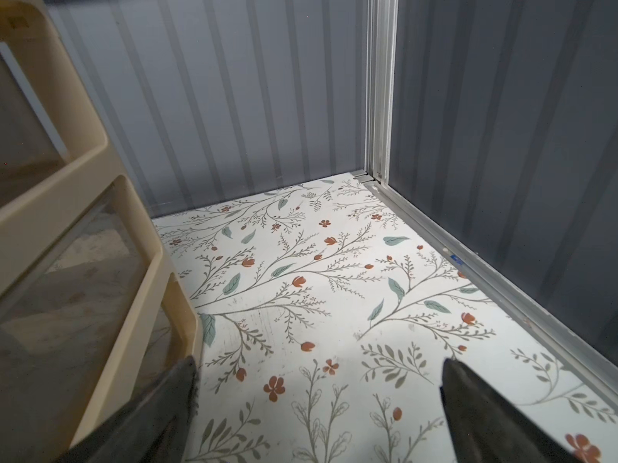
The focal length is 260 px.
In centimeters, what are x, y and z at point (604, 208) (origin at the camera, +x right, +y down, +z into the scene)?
(24.7, -1.8, 20.4)

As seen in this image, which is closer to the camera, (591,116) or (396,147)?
(591,116)

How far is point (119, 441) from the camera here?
6.1 cm

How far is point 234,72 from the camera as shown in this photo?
15.96 inches

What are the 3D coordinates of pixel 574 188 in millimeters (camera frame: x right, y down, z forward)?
(239, -36, 221)

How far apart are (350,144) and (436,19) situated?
9.02 inches

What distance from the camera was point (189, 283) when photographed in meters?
0.307

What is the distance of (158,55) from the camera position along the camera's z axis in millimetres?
371

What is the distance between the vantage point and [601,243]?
21.2 cm

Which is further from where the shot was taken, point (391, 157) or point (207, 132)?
point (391, 157)

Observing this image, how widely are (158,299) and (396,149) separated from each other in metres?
0.440

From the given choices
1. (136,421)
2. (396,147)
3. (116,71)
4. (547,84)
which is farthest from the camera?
(396,147)

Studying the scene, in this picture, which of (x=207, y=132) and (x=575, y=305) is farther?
(x=207, y=132)

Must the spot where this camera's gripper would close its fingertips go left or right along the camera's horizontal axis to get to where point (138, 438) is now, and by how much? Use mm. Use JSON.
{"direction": "left", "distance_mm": 46}

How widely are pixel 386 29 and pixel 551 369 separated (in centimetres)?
46.4

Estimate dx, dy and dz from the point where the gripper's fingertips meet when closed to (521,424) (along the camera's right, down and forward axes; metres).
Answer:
(0.050, -0.003, -0.031)

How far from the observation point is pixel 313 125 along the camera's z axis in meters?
0.478

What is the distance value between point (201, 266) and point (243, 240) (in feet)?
0.201

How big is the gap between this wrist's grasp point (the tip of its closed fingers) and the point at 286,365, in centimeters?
13.4

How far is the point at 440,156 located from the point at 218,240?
1.117 feet

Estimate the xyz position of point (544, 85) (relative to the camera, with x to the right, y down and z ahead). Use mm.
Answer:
(217, -125, 226)

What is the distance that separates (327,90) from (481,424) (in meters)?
0.475

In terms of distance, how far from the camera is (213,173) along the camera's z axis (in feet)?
1.547

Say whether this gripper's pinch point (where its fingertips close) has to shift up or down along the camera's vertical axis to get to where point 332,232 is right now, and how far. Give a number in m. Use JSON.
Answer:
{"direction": "up", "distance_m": 0.048}

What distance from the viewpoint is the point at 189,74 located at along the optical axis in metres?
0.391

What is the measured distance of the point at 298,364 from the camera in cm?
21.6

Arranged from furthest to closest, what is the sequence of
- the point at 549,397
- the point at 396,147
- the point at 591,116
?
the point at 396,147, the point at 591,116, the point at 549,397
